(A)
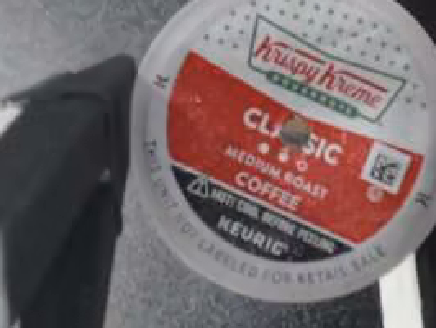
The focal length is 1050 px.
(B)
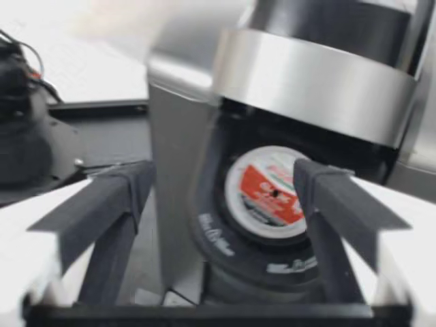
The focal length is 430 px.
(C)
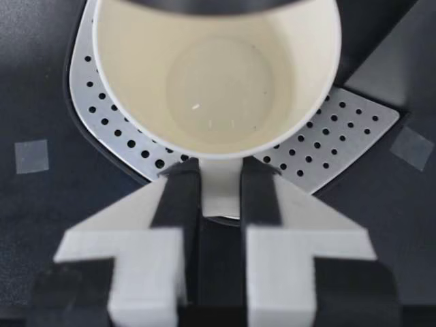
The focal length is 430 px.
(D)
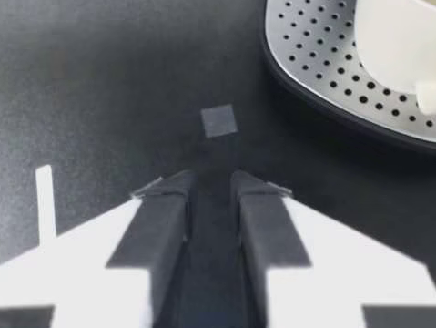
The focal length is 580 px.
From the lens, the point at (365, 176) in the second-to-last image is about 260 millimetres away.
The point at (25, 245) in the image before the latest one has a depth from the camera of 248 millimetres.
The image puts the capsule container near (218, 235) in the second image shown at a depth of 235 millimetres.
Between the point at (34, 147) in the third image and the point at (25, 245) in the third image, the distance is 57 millimetres.
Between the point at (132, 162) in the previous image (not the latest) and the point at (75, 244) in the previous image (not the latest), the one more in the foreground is the point at (75, 244) in the previous image (not the latest).
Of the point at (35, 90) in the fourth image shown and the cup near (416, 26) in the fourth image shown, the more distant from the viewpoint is the point at (35, 90) in the fourth image shown.
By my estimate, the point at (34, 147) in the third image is 257 millimetres from the camera.
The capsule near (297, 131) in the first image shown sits 123 millimetres from the camera.
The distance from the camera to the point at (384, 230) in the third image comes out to 255 millimetres.
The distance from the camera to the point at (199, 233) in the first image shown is 126 millimetres.
